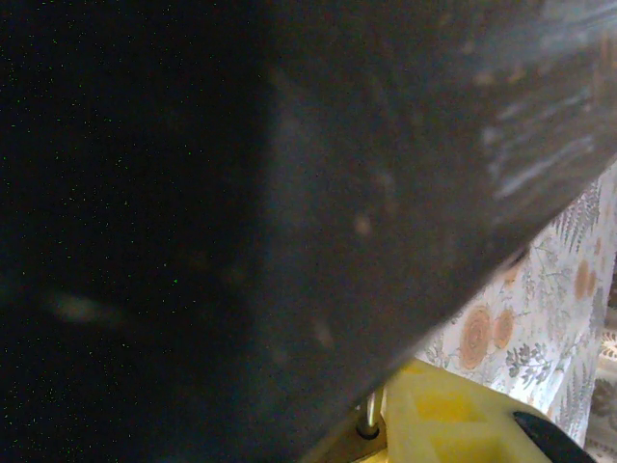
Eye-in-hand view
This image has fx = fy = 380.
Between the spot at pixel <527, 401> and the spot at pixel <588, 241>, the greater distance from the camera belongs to the spot at pixel <588, 241>.
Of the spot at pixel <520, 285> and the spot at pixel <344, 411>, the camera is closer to the spot at pixel <344, 411>.
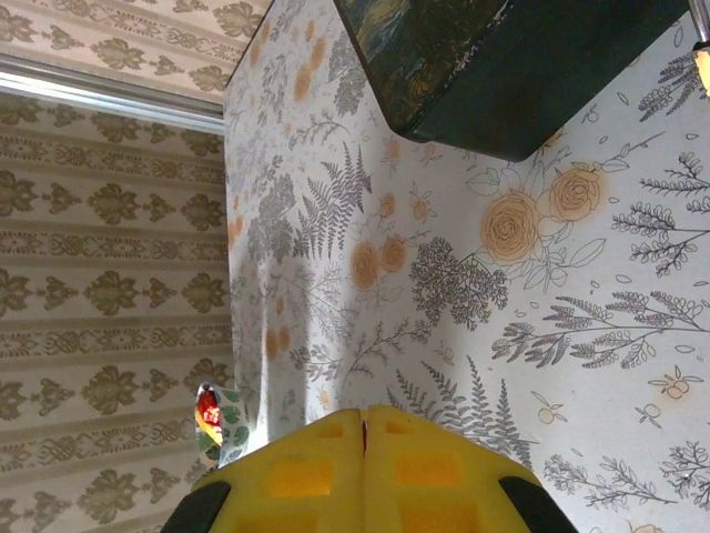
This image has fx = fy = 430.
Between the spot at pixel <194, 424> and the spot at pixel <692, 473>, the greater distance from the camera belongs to the spot at pixel <194, 424>.
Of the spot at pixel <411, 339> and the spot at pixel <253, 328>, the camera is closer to the spot at pixel <411, 339>.
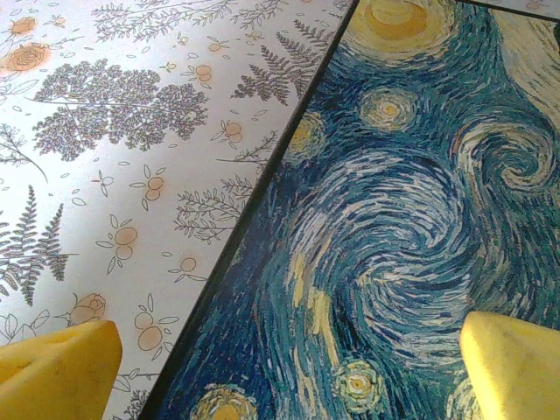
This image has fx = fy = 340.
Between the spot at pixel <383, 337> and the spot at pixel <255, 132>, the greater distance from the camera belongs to the spot at pixel <255, 132>.
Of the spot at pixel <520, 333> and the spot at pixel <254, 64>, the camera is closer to the spot at pixel <520, 333>.
